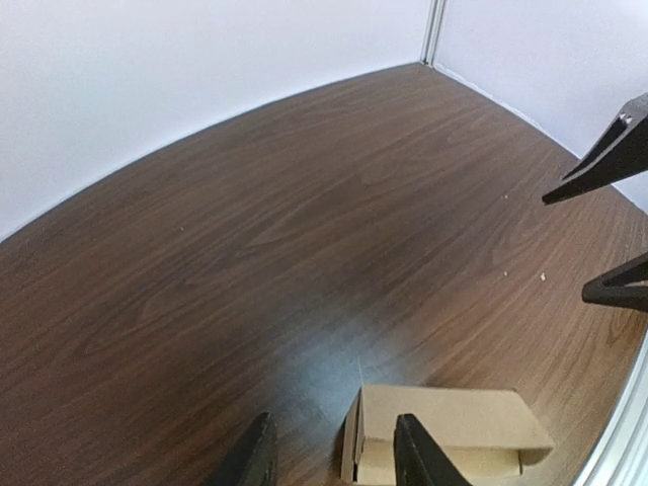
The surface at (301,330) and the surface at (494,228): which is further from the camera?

the surface at (494,228)

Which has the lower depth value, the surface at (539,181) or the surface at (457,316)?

the surface at (457,316)

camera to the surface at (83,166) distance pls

42.0 cm

